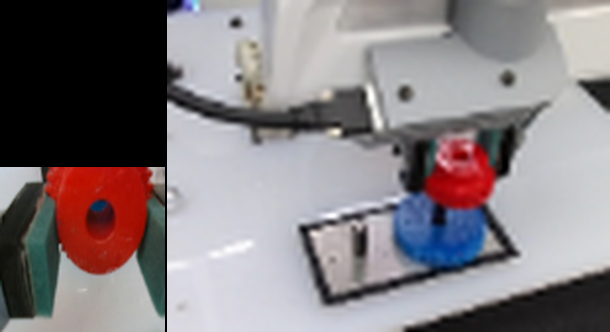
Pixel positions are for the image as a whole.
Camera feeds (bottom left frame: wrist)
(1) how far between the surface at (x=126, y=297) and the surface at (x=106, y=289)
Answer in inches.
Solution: 2.1
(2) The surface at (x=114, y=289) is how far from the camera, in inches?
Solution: 13.0
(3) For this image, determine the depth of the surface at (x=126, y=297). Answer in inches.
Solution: 13.0
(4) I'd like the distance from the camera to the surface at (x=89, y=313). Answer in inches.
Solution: 13.4
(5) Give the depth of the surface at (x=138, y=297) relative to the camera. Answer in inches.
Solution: 13.0
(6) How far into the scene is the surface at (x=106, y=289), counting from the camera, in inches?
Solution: 13.0
